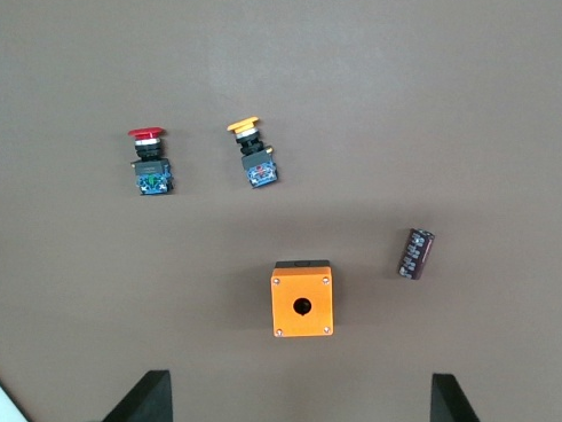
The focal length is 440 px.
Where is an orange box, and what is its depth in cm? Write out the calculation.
Pixel: (300, 283)
Opposite edges: (301, 260), (302, 335)
Size in the image = √((302 - 301)² + (335 - 260)²) = 75 px
Real size ≈ 9.3 cm
Depth = focal length · real size / size in the image = 440 · 9.3 / 75 = 54.6 cm
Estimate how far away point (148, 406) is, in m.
0.13
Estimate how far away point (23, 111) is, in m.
0.53
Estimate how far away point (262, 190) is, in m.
0.56
